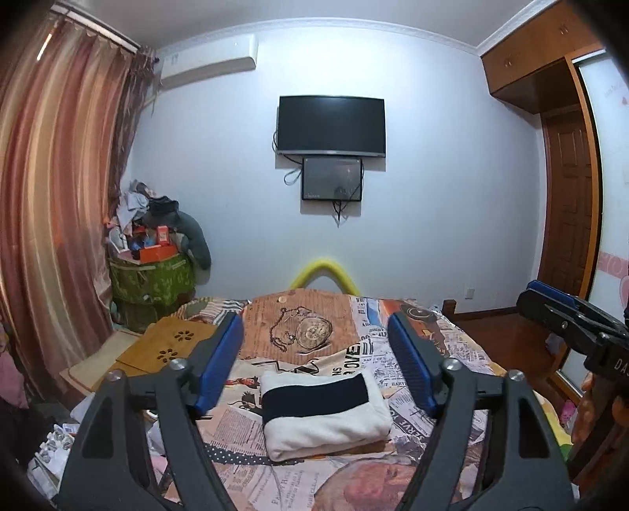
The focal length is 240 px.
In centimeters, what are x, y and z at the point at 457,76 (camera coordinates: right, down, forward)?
(120.7, -151.2, 137.2)

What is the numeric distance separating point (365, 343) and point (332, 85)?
65.90 inches

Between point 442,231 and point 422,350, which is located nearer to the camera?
point 422,350

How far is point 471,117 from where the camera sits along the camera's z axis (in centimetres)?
145.0

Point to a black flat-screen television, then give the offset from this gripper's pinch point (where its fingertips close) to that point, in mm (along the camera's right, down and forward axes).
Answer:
(330, 125), offset (100, -882, 1318)

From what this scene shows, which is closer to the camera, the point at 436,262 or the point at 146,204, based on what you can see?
the point at 146,204

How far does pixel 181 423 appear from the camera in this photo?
0.05 meters

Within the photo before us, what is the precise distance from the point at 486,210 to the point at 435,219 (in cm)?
52.7

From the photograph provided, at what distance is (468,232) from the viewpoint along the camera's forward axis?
1649 mm

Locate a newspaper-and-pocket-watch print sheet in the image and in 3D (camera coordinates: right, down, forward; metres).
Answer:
[310,326], at (-0.018, 0.255, 0.823)

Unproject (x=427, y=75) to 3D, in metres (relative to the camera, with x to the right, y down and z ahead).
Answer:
(0.895, -1.428, 1.391)

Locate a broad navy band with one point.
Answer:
[321,398]

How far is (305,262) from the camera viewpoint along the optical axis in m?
1.72

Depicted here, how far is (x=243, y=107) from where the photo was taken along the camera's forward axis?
4.882ft

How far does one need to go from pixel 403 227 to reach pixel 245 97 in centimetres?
151.3

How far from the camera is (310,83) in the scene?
4.730ft

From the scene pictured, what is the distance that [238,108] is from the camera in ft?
4.89

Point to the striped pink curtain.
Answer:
[54, 204]

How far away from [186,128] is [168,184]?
46.8 centimetres

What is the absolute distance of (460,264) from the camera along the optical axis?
1706 millimetres

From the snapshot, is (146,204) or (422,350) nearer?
(422,350)
